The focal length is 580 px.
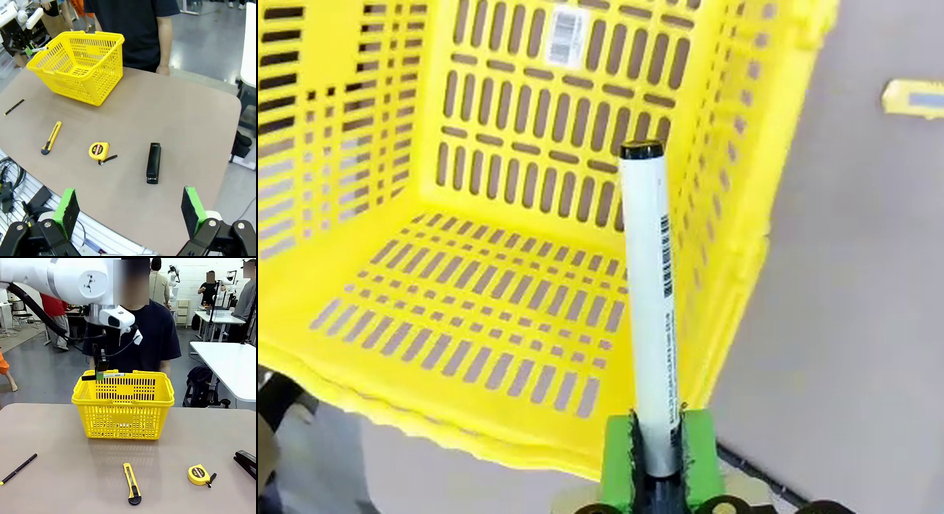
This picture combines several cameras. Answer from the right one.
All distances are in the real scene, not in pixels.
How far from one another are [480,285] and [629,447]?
0.24 m

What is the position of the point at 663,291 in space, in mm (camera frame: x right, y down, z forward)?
(13, 7, 124)

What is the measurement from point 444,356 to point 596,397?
0.273ft

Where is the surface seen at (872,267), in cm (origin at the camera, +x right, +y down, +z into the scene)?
(19.7, 0.7, 38.8)

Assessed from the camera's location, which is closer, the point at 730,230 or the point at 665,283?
the point at 665,283

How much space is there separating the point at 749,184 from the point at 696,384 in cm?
8.5

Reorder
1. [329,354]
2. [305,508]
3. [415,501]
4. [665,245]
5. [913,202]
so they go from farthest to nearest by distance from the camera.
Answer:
[305,508], [415,501], [913,202], [329,354], [665,245]

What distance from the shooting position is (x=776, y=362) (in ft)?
1.42

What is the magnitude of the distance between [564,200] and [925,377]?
1.055ft

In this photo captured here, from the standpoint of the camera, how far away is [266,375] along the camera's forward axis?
1.81 metres

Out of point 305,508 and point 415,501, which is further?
point 305,508

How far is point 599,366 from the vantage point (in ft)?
1.03

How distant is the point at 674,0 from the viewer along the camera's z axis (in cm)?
34.4

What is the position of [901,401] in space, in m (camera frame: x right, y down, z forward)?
(0.249, 0.120, 0.426)

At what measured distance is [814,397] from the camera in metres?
0.44

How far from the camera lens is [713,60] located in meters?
0.34

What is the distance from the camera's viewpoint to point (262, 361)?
10.79 inches

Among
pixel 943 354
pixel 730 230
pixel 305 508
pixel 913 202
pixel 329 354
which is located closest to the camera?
pixel 730 230

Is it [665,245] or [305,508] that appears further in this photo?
[305,508]

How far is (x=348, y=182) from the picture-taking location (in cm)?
34.0

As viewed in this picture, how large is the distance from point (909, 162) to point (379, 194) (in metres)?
0.36

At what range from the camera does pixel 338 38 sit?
0.940ft

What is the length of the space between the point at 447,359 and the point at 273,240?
0.12 m
